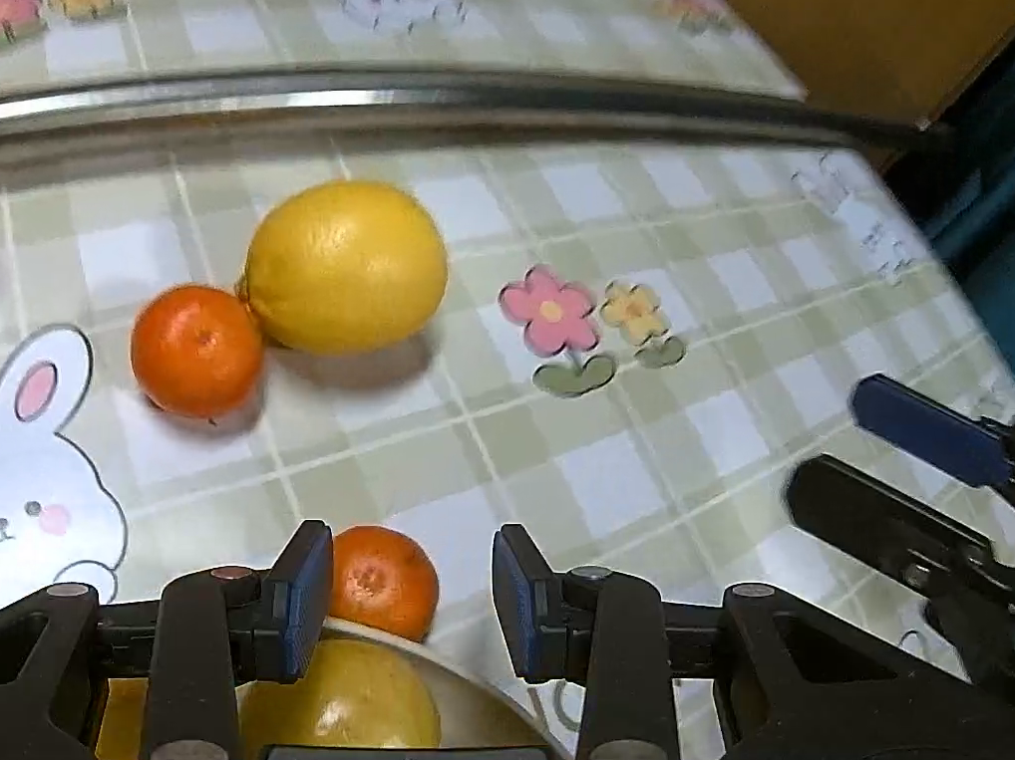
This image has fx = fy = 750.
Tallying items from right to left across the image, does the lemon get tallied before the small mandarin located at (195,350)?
Yes
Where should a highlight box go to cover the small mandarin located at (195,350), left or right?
Left
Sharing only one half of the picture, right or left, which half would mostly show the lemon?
Left
